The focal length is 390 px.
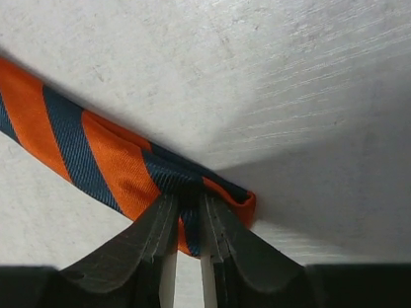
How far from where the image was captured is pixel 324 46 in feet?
0.357

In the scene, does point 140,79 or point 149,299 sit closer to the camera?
point 149,299

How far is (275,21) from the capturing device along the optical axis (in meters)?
0.112

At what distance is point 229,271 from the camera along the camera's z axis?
0.078 meters

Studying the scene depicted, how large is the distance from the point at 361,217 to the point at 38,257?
0.698 feet

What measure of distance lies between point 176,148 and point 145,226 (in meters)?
0.052

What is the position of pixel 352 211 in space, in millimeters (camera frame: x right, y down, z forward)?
(47, 18, 128)

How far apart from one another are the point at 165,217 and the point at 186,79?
0.161 ft

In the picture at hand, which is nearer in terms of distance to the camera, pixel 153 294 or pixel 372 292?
pixel 372 292

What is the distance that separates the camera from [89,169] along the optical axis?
167 mm

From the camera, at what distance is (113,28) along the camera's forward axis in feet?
0.460

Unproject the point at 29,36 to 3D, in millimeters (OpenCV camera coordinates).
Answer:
(-76, -51, 164)

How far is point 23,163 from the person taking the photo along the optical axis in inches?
8.34

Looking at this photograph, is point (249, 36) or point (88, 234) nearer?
point (249, 36)

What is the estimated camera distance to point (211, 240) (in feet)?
0.352

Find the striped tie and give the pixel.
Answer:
[25,107]

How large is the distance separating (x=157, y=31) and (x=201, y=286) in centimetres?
11.8

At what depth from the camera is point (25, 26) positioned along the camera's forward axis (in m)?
0.162
